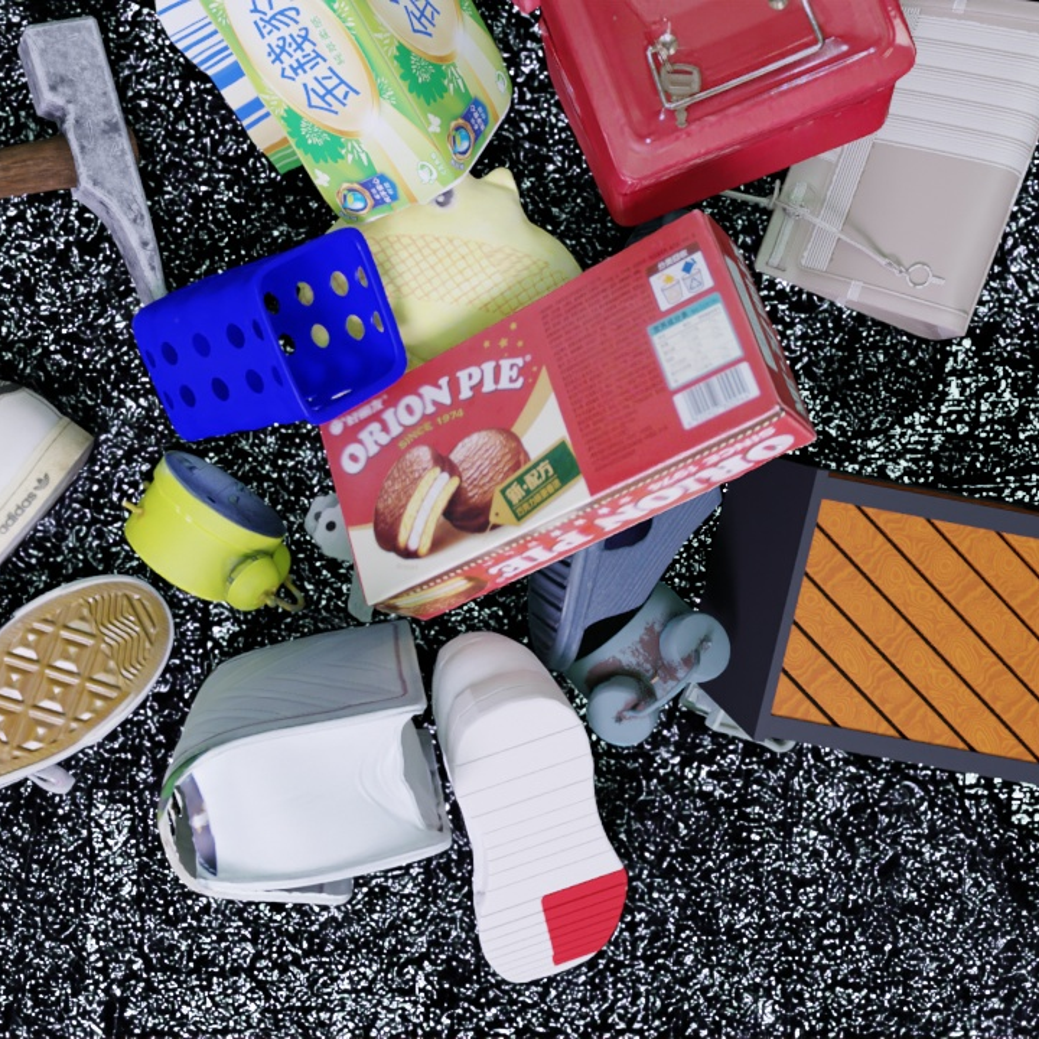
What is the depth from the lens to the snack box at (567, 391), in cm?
67.7
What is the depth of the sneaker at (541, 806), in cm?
77.4
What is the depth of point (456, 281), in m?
0.71
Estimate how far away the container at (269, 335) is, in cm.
70.8
